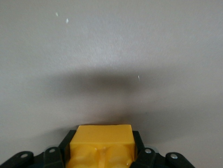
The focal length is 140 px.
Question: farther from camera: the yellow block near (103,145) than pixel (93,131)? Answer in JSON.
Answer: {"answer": false}

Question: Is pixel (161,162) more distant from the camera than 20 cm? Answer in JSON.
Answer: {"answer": false}

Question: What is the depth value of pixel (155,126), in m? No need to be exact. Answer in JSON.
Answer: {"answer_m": 0.17}

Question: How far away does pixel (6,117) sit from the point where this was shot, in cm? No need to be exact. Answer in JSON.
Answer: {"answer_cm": 16}

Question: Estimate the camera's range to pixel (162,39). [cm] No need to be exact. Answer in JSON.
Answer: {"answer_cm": 15}

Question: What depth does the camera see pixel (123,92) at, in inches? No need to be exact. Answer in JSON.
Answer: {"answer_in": 6}

